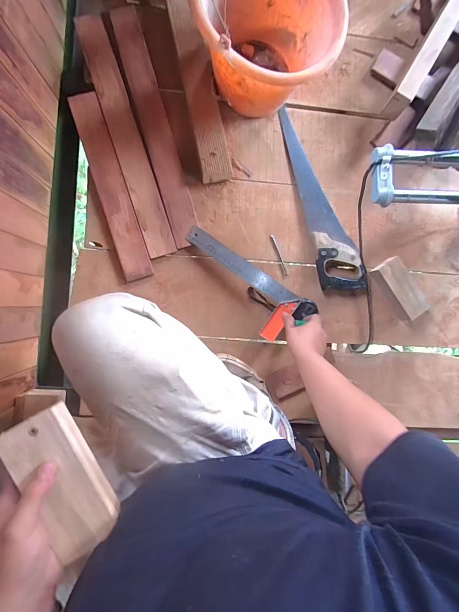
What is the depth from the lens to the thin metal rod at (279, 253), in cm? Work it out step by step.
Edges: (270, 234), (286, 276)
Physical span across the line of sight: about 10.8 cm
Apparent span = sqrt((286 - 270)^2 + (276 - 234)^2) = 45 px
Focal length: about 300 px
Distance = focal length * physical span / apparent span = 300 * 10.8 / 45 = 72.0 cm
